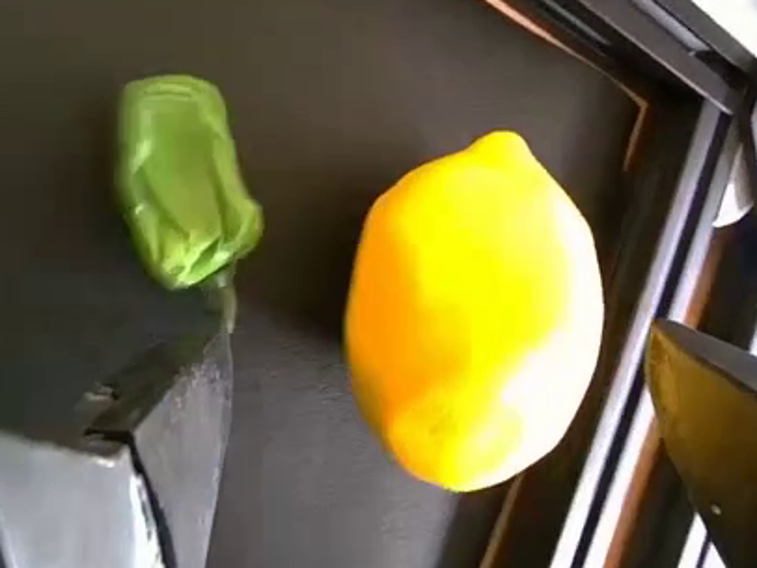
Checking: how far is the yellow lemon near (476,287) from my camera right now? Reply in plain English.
It's roughly 0.112 metres from the lens.
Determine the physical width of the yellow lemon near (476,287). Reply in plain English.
The yellow lemon near (476,287): about 0.057 metres.
